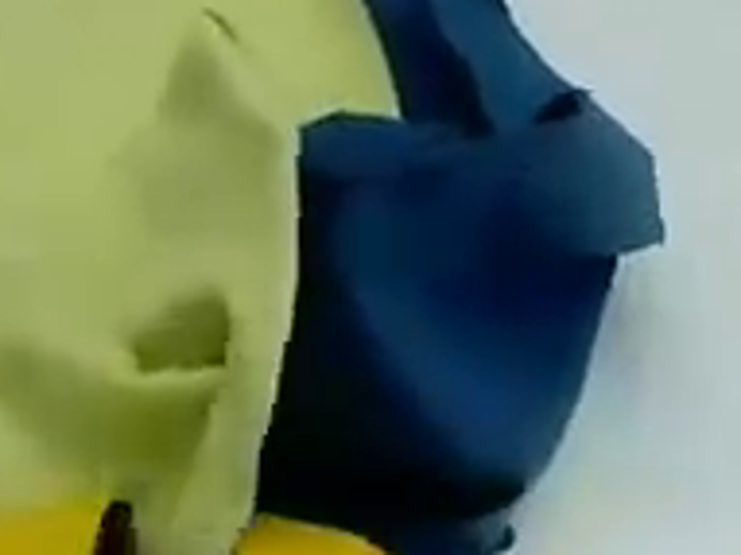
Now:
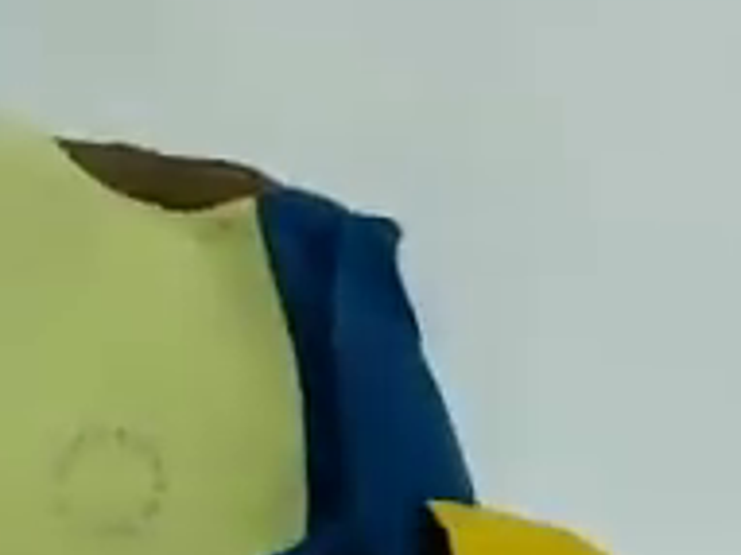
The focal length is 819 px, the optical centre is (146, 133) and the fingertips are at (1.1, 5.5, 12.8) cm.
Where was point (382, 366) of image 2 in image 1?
[471, 37]
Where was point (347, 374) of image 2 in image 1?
[435, 49]
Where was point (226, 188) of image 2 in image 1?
out of view
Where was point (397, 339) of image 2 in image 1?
[485, 15]
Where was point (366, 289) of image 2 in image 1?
out of view
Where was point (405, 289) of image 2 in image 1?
out of view
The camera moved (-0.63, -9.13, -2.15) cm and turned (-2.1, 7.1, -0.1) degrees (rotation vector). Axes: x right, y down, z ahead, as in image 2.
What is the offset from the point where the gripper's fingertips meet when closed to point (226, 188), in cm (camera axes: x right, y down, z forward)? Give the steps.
Match in image 1: out of view, so can't triangulate
Depth ~ 27.0 cm
Right of the camera = (x - centre x) * depth / focal length = (226 - 146) * 27.0 / 819 = 2.6 cm
Down from the camera = (y - centre y) * depth / focal length = (188 - 133) * 27.0 / 819 = 1.8 cm
From the fingertips = (right, down, depth) - fingertips = (2.6, 1.8, 27.0) - (1.1, 5.5, 12.8) = (1.5, -3.7, 14.2) cm
Between the fingers? no
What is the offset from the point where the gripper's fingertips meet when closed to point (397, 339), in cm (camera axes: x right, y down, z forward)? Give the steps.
Match in image 1: (485, 15)
Lens distortion: large, but it mostly cancels out here
Corrected for the turn = (485, 15) rotated by (2.1, -7.1, 0.1) degrees = (373, -10)
Shift in y = -10 - 339 = -349 px
Pixels from centre = -10 - 133 = -143 px
Depth = (focal length * move down - pixels from centre * move ahead) / shift = (819 * (-9.13) - (-143) * (-2.15)) / (-349) = (-7477.47 - 307.45) / (-349) = -7784.92 / (-349) = 22.3 cm
Right of the camera ~ 7.2 cm
Down from the camera ~ 6.0 cm
From the fingertips = (right, down, depth) - fingertips = (7.2, 6.0, 22.3) - (1.1, 5.5, 12.8) = (6.1, 0.5, 9.5) cm
Between the fingers? no
